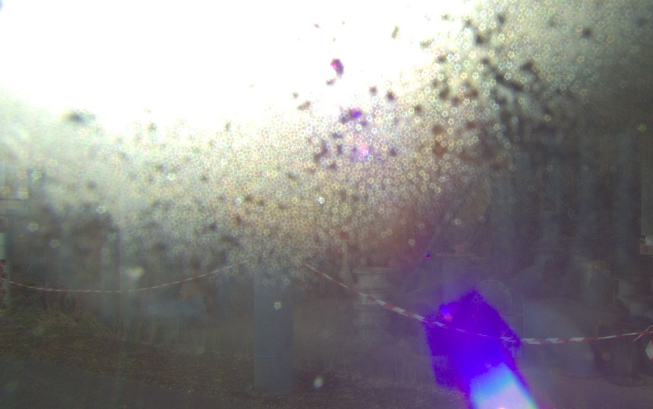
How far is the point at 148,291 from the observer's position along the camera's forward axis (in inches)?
284

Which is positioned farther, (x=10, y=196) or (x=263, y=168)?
(x=263, y=168)

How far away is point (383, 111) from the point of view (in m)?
16.7

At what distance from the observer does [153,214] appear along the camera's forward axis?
7528 millimetres

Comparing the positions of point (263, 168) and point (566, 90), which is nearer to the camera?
point (566, 90)

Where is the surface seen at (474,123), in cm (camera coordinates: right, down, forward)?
(506, -265, 1728)

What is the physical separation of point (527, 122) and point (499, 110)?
188 cm

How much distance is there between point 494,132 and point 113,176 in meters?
12.3

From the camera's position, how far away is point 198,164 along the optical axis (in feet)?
48.0

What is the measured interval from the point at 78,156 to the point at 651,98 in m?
14.1

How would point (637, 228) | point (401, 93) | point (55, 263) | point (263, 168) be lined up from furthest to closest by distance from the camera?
1. point (263, 168)
2. point (401, 93)
3. point (55, 263)
4. point (637, 228)

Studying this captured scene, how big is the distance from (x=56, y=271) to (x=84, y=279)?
87 cm

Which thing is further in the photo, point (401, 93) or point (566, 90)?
point (401, 93)

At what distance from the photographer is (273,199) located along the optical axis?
56.3ft

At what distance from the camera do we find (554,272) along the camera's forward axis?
238 inches

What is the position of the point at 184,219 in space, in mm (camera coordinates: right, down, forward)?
(-2034, 207, 7925)

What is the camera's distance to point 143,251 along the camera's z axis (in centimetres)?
692

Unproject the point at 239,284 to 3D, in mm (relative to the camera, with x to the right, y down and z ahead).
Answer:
(-1201, 1073, 7585)

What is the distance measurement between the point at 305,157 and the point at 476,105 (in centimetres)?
924

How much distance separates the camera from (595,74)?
11.9 metres

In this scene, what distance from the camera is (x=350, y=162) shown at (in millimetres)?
21494

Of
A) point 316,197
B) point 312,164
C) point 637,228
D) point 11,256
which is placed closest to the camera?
point 637,228

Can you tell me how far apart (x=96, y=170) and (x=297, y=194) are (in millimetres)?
7259
